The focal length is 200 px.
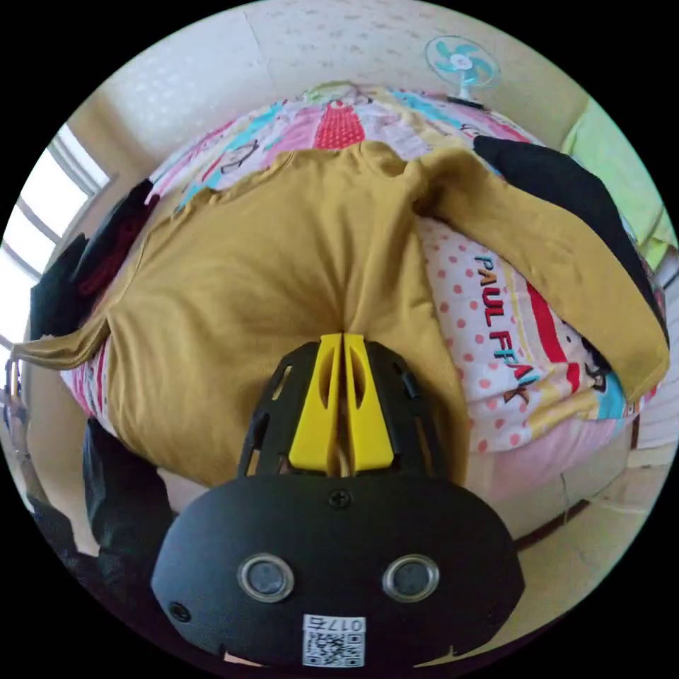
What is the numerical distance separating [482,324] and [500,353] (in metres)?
0.029

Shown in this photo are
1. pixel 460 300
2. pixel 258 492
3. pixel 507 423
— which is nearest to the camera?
pixel 258 492

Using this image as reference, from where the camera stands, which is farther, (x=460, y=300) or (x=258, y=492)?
(x=460, y=300)

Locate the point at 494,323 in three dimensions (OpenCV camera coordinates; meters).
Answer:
(0.134, -0.020, 0.143)

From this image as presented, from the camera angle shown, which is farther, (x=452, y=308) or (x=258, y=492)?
(x=452, y=308)

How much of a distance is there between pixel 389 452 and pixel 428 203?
24.9 centimetres

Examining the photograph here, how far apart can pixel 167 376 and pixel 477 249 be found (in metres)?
0.342

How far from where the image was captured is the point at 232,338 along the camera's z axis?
0.147m

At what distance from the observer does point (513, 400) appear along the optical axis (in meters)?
0.112

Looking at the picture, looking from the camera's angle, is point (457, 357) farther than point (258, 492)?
Yes

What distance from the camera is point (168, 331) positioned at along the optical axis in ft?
0.535

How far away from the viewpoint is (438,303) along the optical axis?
153mm

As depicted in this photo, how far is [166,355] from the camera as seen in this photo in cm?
15.6

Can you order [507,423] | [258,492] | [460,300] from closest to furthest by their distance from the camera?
[258,492] → [507,423] → [460,300]

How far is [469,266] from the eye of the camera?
0.532 ft

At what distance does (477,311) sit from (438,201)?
0.142 meters

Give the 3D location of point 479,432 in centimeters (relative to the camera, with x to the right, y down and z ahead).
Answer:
(10.0, 6.3, 11.6)

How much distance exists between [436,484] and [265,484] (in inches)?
1.95

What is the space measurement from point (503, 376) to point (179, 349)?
0.277 meters

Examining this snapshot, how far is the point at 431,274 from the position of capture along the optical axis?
6.42 inches

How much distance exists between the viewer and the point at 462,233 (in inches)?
6.87

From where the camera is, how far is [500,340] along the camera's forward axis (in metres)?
0.138

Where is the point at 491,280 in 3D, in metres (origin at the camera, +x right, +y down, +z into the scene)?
(0.146, -0.064, 0.155)
